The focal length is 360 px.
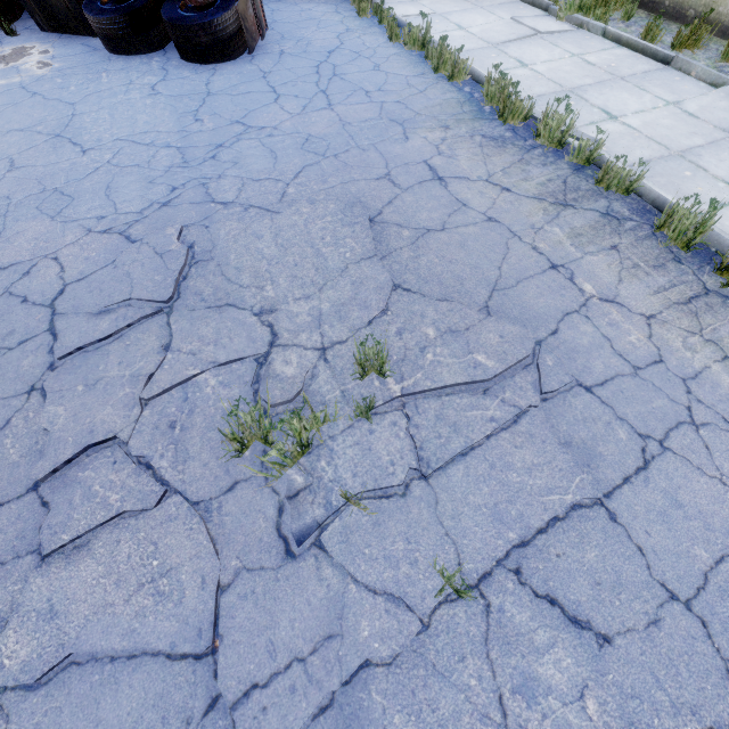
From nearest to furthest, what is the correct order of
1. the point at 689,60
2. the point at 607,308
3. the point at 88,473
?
the point at 88,473 < the point at 607,308 < the point at 689,60

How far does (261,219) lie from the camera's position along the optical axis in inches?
148

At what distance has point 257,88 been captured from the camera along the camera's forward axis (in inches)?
224

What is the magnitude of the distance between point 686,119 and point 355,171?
4.59 m

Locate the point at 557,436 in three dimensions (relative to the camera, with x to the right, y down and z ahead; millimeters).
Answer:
(1330, 498, 2512)

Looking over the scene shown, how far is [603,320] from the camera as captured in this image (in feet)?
10.0

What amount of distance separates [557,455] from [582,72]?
6.63 m

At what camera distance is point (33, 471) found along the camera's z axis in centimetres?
234

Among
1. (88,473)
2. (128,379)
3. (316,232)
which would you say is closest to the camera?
(88,473)

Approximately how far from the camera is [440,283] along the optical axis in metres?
3.33

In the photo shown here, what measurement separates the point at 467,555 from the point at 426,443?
0.69 meters

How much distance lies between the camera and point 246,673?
179 centimetres

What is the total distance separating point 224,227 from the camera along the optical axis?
374 centimetres

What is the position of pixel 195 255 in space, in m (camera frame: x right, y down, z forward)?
(-1.65, -1.06, 3.56)

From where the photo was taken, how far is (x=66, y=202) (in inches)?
162

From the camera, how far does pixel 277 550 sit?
84.4 inches

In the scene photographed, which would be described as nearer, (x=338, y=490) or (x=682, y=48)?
(x=338, y=490)

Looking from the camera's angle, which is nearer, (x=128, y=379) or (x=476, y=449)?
(x=476, y=449)

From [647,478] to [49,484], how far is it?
12.7 ft

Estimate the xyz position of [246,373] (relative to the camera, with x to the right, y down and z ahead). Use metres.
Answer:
(-0.90, 0.07, 2.79)

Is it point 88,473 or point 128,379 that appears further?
point 128,379

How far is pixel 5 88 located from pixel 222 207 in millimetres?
5322

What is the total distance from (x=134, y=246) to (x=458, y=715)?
437 centimetres
